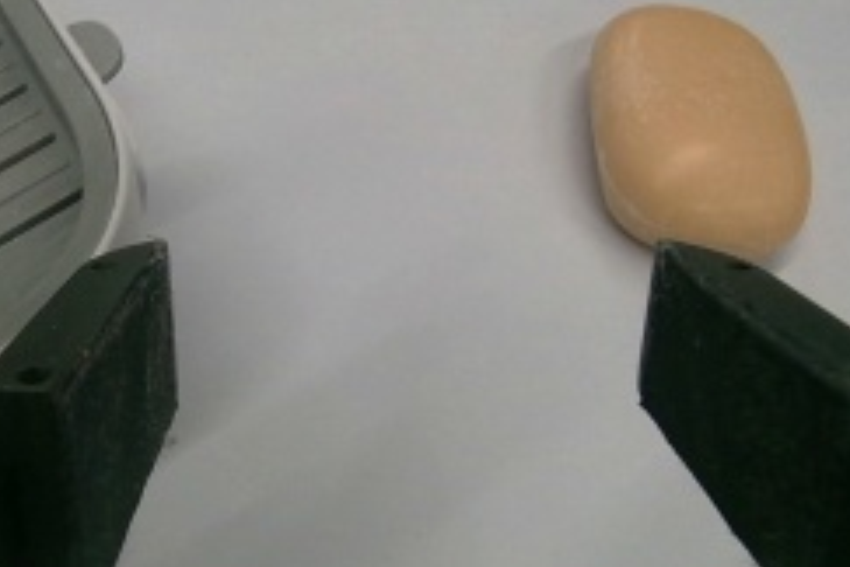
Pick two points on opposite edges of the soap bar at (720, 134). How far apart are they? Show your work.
Physical size ≈ 5.5 cm
Edges: (592, 134), (806, 134)
Size in pixels = 806 − 592 = 214 px
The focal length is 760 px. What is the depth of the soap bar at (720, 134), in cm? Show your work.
Distance = focal length × physical size ÷ size in pixels = 760 × 5.5 ÷ 214 = 19.5 cm
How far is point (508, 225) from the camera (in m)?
0.201
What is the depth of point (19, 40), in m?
0.151
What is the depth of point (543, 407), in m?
0.170
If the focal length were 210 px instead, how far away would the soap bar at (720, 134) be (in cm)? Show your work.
Distance = focal length × physical size ÷ size in pixels = 210 × 5.5 ÷ 214 = 5.4 cm
